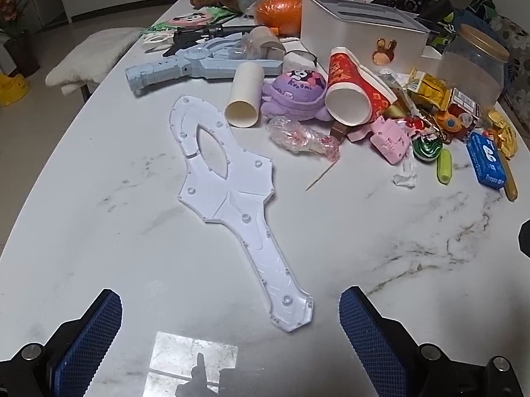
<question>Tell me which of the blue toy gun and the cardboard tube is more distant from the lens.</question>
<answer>The blue toy gun.</answer>
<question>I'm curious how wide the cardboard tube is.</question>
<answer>3.6 centimeters.</answer>
